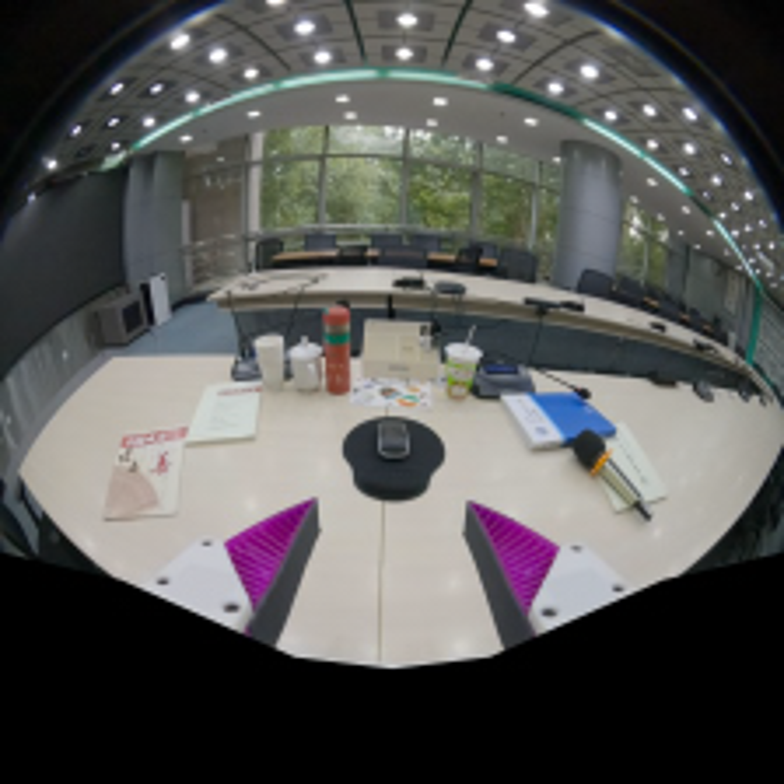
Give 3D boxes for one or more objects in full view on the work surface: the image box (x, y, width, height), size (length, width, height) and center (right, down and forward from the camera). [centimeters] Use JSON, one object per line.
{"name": "black mouse pad", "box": [343, 420, 101, 80], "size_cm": [20.1, 19.3, 1.5], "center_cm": [0.3, 12.9, 60.4]}

